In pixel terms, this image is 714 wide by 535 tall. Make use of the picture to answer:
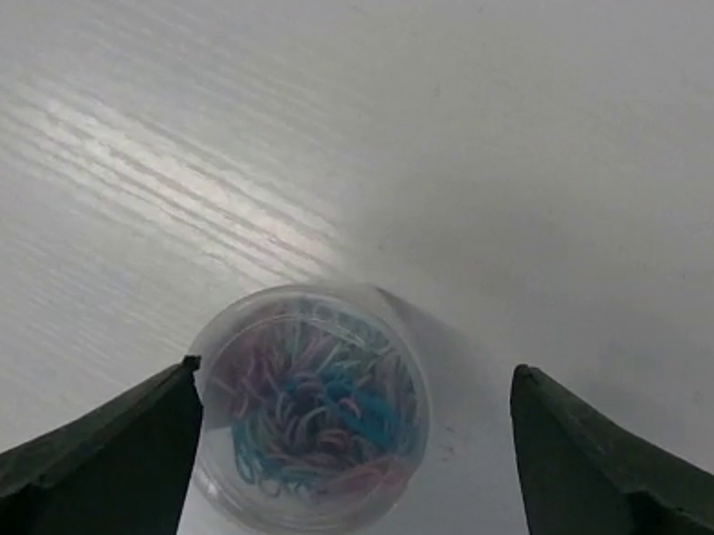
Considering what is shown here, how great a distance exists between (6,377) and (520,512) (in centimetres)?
15.5

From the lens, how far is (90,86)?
207mm

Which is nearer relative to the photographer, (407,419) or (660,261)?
(407,419)

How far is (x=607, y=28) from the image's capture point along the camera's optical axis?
0.204 metres

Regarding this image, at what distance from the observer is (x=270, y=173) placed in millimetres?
206

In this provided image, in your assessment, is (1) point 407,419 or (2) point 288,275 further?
(2) point 288,275

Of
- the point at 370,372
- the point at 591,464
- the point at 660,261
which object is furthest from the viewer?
the point at 660,261

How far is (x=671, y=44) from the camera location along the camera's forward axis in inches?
8.00

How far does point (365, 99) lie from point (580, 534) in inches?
5.57

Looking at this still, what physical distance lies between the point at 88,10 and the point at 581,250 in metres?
0.157

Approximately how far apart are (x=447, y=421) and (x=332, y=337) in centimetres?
6.4

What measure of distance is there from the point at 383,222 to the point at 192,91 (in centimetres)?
6.6

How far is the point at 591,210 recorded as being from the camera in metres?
0.204

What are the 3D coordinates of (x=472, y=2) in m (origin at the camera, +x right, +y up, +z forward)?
(0.033, 0.075, 0.204)

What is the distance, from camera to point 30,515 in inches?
3.15

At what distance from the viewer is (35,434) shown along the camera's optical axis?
0.210 m

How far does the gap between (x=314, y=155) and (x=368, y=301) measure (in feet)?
0.146

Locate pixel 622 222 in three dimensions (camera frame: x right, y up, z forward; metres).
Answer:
(0.077, 0.013, 0.204)

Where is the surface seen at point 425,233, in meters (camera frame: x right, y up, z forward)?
(0.020, 0.010, 0.206)

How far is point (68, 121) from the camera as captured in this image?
0.208 metres

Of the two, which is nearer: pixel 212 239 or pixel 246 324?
pixel 246 324

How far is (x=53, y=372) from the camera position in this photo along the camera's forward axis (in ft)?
0.685

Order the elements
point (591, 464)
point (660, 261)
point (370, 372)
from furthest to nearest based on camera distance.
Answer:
point (660, 261) > point (370, 372) > point (591, 464)
